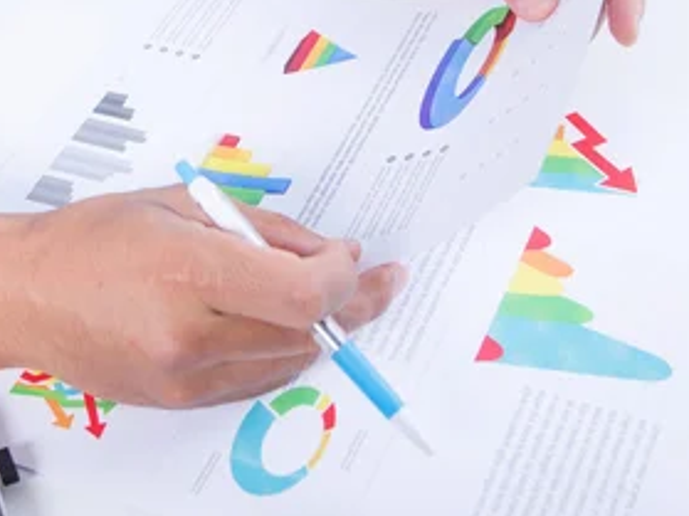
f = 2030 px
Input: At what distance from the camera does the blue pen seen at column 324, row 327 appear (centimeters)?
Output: 80.8 cm
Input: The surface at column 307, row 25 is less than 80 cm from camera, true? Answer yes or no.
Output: no
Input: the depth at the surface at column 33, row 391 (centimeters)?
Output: 84.0 cm
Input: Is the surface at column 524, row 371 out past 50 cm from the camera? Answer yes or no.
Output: yes
